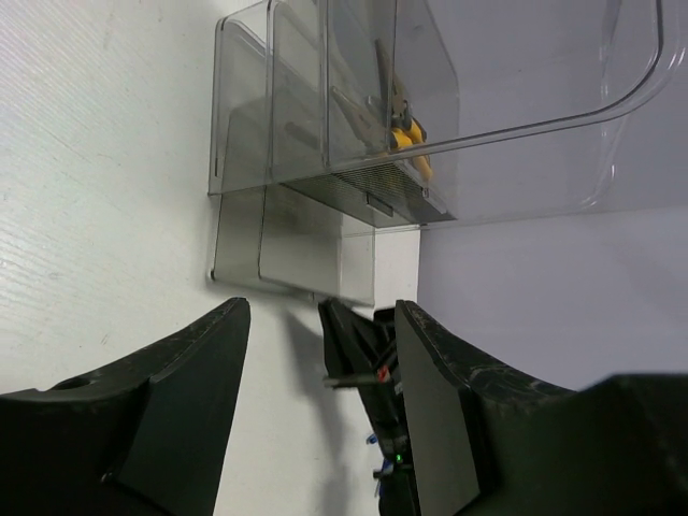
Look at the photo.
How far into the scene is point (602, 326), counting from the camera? ~775 mm.
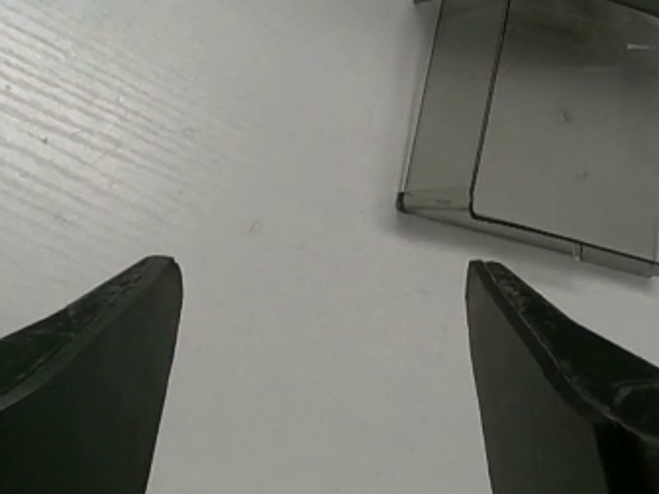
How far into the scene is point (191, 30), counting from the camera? ~306 mm.
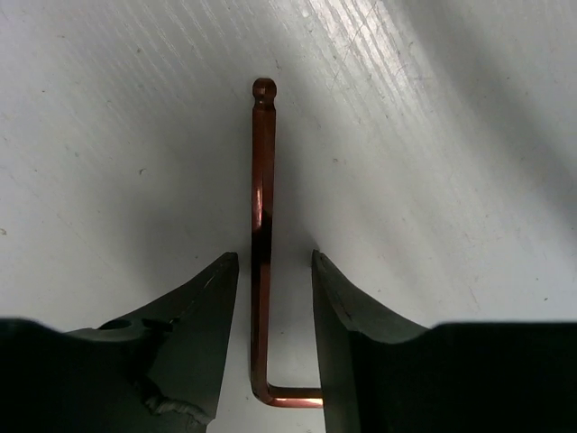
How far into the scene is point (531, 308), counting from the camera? ~164 mm.
